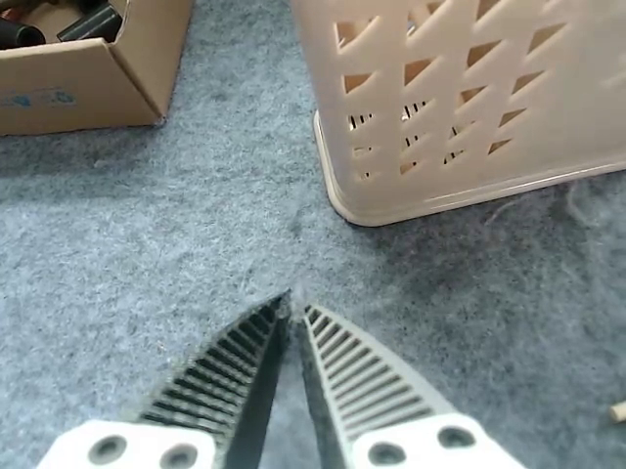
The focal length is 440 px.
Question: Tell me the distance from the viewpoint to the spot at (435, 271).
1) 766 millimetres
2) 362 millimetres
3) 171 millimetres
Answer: 3

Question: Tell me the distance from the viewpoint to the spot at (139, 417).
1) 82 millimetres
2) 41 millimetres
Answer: 1

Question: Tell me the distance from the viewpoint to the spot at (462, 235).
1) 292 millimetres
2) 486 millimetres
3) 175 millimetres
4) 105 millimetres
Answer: 3

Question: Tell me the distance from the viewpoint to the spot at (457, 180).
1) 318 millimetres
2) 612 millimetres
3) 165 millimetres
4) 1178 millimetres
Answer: 3

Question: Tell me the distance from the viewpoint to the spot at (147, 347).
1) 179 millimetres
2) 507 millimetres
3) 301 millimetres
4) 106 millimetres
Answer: 1

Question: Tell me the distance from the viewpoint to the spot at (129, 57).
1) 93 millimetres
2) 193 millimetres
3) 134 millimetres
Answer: 2

